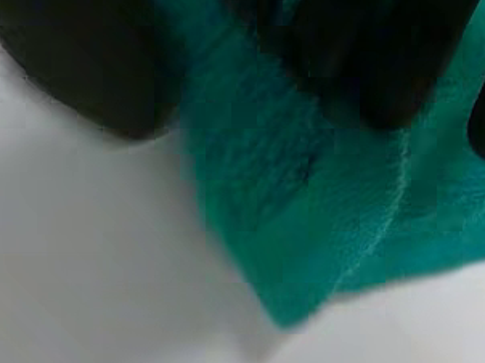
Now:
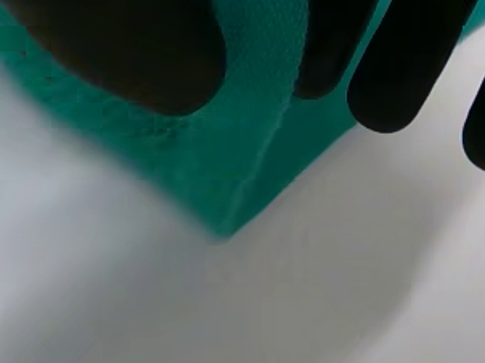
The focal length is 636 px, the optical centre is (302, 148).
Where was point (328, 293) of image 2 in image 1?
out of view
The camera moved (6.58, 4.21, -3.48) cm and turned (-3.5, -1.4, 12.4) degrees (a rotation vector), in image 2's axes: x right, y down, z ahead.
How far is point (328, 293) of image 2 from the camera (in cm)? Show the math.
In image 1: out of view, so can't triangulate
Estimated depth ~ 19.2 cm
